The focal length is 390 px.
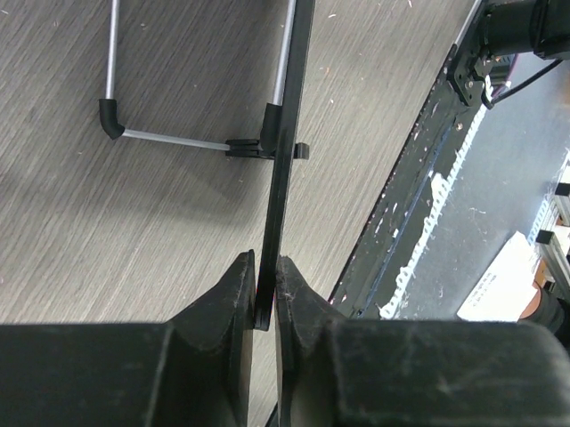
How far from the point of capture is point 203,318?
8.3cm

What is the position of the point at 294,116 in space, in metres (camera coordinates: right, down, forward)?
(0.003, -0.030, 0.122)

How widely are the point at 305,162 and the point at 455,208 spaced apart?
1.007ft

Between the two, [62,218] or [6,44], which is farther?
[62,218]

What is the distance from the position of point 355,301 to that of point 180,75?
32.2 centimetres

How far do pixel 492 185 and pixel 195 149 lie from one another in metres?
0.533

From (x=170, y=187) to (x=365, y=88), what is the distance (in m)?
0.236

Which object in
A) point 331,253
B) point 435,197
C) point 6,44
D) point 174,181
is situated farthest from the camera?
point 435,197

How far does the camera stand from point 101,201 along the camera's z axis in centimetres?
26.0

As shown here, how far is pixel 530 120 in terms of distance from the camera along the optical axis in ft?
2.260

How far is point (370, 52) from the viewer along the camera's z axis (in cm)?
40.1

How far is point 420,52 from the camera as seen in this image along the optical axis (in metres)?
0.457

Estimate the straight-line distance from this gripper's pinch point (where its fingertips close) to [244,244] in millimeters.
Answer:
198

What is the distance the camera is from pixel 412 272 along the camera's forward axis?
532 mm

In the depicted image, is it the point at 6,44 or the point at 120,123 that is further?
the point at 120,123

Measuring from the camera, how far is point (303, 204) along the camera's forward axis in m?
0.382

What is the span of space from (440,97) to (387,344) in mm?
525

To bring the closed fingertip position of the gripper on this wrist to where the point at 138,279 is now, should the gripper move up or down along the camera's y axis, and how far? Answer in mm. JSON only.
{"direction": "down", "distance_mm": 32}

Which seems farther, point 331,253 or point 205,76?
point 331,253

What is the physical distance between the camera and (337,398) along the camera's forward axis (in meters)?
0.031

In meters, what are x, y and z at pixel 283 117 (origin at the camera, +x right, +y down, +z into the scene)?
(-0.001, -0.030, 0.121)

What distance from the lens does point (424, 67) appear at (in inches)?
18.38

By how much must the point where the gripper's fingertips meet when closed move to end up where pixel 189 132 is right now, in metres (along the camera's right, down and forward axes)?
(-0.064, -0.080, 0.142)

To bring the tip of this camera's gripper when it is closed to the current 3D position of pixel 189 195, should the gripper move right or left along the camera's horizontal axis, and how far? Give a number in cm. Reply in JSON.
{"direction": "left", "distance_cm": 6.7}

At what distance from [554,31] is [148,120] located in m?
0.460

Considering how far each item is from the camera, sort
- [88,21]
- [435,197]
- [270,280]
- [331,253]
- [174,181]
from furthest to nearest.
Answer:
[435,197] > [331,253] > [174,181] > [88,21] > [270,280]

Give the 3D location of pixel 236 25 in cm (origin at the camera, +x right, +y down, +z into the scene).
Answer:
(-3.8, -14.8, 30.0)
